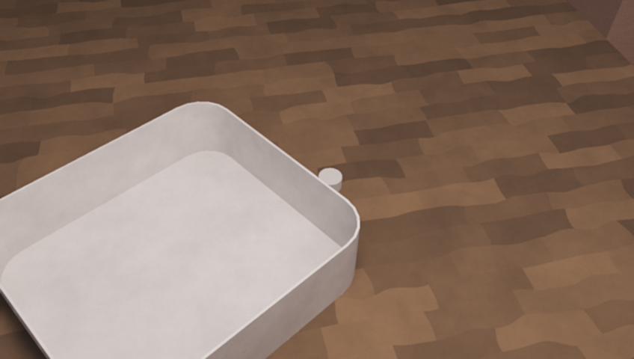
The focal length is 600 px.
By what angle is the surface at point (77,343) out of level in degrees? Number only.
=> 0
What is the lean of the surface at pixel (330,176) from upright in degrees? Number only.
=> 90
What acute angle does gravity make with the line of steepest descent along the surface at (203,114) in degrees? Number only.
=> 0
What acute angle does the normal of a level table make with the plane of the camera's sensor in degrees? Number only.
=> 46
